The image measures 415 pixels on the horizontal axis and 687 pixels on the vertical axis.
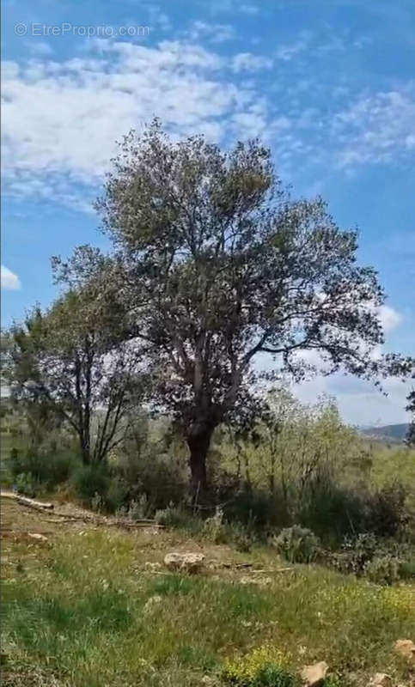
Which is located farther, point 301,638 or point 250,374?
point 250,374

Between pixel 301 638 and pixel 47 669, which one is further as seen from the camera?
pixel 301 638

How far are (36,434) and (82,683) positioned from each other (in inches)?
407

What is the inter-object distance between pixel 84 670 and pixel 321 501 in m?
7.21

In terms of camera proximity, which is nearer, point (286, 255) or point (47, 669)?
point (47, 669)

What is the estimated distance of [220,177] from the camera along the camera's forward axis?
1077cm

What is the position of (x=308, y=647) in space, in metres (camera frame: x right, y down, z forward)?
(0.63, 1.89, 4.53)

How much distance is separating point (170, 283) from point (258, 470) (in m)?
3.36

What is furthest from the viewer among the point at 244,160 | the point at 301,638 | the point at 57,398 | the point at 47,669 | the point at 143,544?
the point at 57,398

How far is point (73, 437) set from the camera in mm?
13719

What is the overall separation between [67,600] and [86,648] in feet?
2.93

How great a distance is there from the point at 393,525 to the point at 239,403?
9.87ft

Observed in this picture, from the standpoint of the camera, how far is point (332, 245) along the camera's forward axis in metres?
10.6

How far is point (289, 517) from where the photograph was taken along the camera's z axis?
10.8 metres

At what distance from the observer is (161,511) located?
34.3ft

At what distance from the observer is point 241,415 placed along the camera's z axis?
11.7 m

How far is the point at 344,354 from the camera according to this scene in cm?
1130

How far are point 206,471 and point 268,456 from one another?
3.50ft

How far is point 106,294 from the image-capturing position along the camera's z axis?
11391 mm

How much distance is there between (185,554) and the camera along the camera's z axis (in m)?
7.33

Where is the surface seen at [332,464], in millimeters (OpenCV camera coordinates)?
(1934, 1874, 11312)

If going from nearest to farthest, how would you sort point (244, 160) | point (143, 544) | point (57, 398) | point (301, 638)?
point (301, 638) < point (143, 544) < point (244, 160) < point (57, 398)

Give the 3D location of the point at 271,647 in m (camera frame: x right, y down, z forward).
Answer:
(0.38, 1.83, 4.38)
